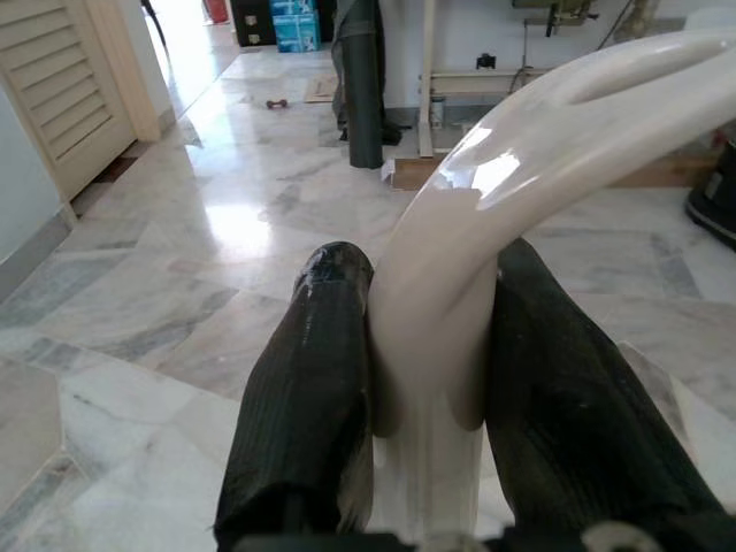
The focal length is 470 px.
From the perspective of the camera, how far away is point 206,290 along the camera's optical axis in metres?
1.19

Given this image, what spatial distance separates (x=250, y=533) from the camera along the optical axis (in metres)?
0.07

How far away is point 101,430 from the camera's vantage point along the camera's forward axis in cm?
88.1

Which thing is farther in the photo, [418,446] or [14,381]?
[14,381]

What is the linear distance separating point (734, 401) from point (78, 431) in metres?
1.25

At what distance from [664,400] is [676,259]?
0.50 metres

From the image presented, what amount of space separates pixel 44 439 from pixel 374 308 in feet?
3.50

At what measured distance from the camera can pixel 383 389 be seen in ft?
0.24

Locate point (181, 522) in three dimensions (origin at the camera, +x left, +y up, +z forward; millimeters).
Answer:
(312, -422, 754)

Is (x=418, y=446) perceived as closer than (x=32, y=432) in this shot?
Yes

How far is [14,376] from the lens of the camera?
99.1 cm

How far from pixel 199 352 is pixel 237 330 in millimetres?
96

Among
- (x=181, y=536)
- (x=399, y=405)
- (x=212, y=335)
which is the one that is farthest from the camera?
(x=212, y=335)

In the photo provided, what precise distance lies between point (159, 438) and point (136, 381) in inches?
6.38

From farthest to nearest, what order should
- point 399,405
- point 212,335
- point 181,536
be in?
point 212,335, point 181,536, point 399,405

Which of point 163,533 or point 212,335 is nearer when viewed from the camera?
point 163,533

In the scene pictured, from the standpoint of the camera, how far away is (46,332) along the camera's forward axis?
1089mm

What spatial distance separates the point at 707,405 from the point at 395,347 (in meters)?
1.05

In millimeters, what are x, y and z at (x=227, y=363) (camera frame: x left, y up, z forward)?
(309, -209, 993)

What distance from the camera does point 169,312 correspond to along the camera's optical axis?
1129 millimetres

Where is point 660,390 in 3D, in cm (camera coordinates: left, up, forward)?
(-56.6, -24.1, 89.6)

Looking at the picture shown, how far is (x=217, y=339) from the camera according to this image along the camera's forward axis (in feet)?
3.45

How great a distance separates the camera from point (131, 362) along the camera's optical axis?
1.00 metres
